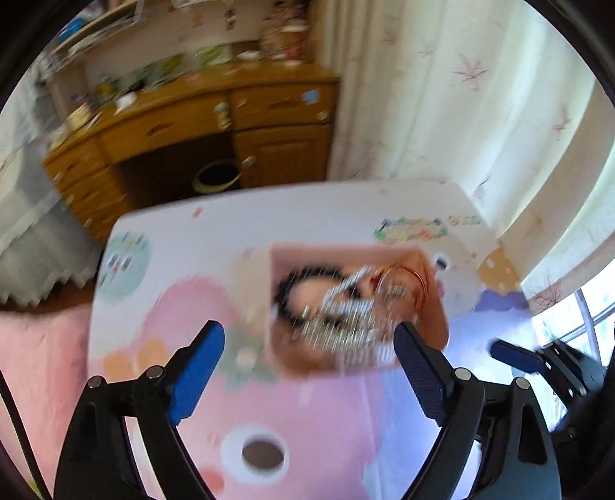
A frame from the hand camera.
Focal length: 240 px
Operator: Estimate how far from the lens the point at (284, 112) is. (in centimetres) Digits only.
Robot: 65.3
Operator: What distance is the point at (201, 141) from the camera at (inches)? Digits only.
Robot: 33.3
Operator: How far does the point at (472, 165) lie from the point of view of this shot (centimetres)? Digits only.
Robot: 34.3
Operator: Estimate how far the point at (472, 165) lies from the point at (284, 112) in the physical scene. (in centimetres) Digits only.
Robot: 57.9
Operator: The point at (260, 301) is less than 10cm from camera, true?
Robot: no
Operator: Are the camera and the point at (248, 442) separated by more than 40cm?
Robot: no
